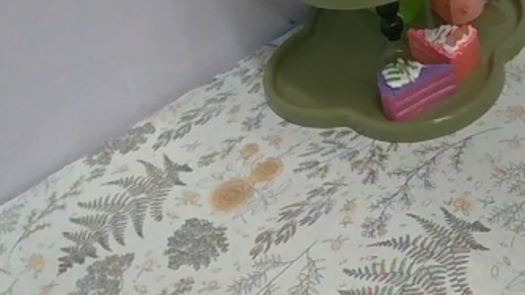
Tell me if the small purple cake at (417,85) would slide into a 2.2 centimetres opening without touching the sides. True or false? False.
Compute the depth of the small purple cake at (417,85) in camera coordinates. Close to 61.4 centimetres.
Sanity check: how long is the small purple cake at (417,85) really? Roughly 7.1 centimetres.
